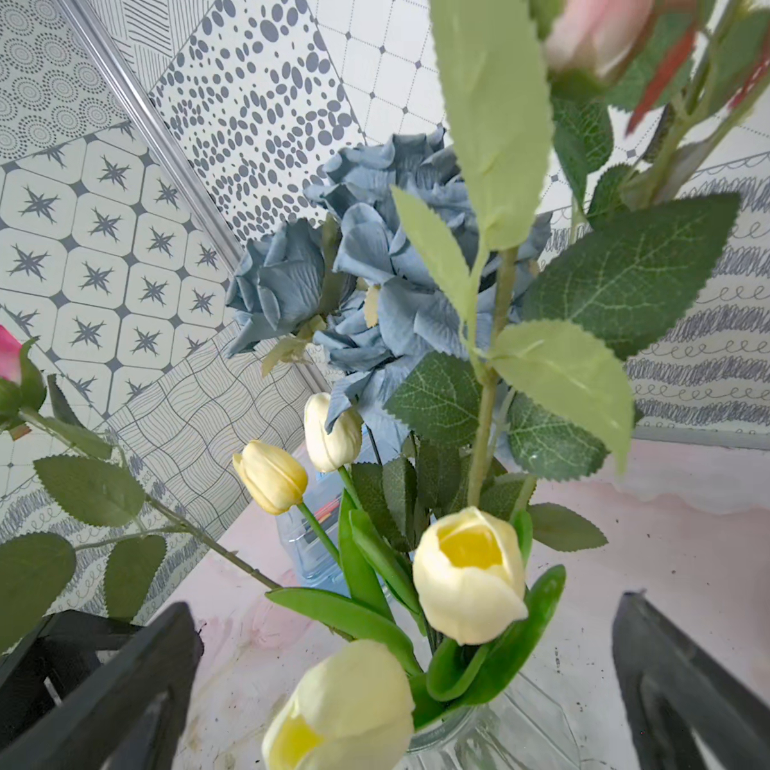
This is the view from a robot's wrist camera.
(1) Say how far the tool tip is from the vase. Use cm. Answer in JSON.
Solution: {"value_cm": 33.7}
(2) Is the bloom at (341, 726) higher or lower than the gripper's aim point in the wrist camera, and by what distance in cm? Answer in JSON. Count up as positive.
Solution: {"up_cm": -3.5}
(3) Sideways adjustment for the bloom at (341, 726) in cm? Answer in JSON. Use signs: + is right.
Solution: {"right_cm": -1.5}
